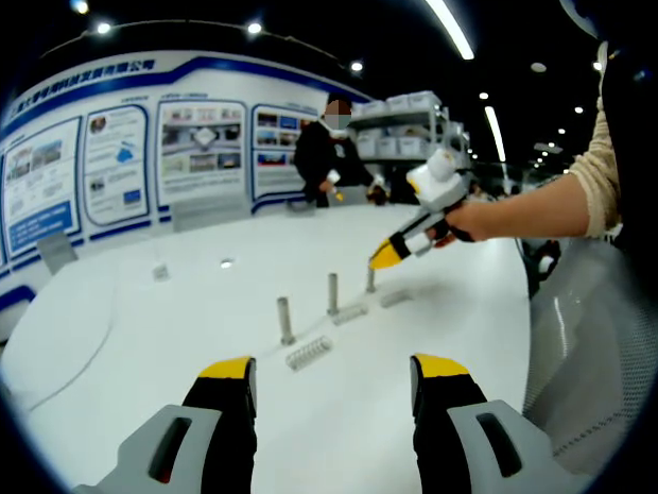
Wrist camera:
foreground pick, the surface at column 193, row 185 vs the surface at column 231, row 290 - the surface at column 231, row 290
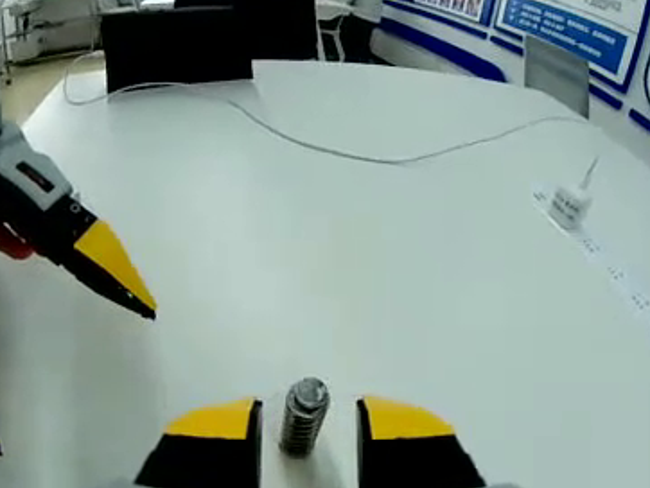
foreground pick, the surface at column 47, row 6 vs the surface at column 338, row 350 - the surface at column 338, row 350
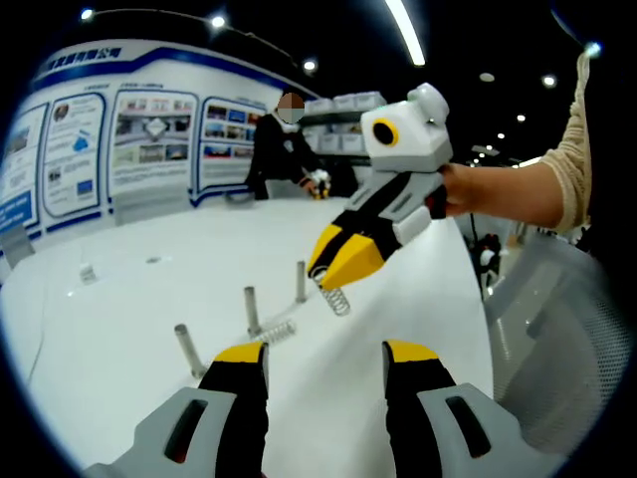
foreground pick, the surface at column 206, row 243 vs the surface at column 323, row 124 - the surface at column 206, row 243
